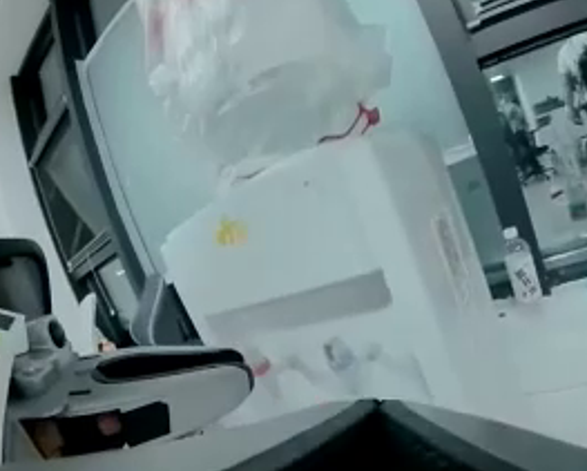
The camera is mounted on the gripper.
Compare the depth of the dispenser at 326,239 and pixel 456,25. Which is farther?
Comparing pixel 456,25 and the dispenser at 326,239, the more distant object is pixel 456,25.
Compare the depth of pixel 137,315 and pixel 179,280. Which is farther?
Comparing pixel 179,280 and pixel 137,315, the more distant object is pixel 137,315.
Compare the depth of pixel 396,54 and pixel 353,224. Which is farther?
Comparing pixel 353,224 and pixel 396,54, the more distant object is pixel 396,54.
